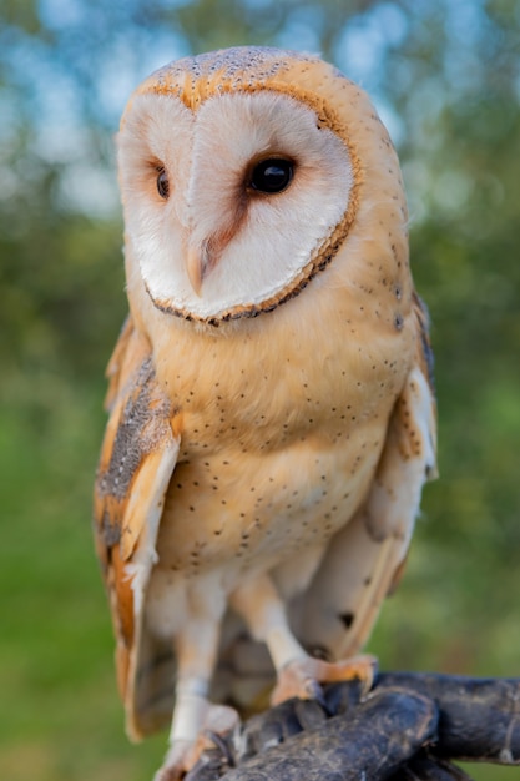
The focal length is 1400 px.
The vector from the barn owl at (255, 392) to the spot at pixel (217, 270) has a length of 0.06 meters.
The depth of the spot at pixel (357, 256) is 0.55 meters.
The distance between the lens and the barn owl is 0.56 meters.
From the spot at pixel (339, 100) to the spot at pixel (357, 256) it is 0.06 meters.
